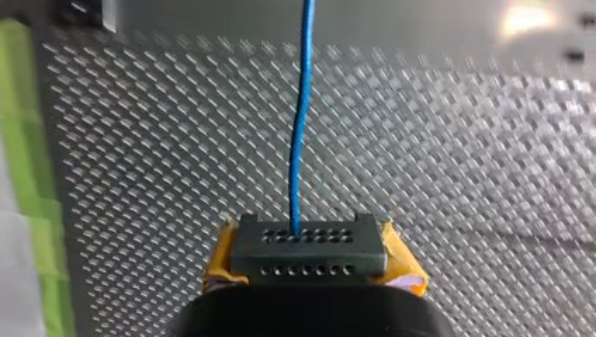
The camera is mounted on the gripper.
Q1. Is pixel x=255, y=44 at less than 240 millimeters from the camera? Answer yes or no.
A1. No

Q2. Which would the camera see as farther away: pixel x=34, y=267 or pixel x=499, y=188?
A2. That's pixel x=34, y=267.

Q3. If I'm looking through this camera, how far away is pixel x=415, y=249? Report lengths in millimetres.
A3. The depth is 458 millimeters.

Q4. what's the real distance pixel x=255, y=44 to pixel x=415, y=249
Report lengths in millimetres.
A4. About 268 millimeters apart.

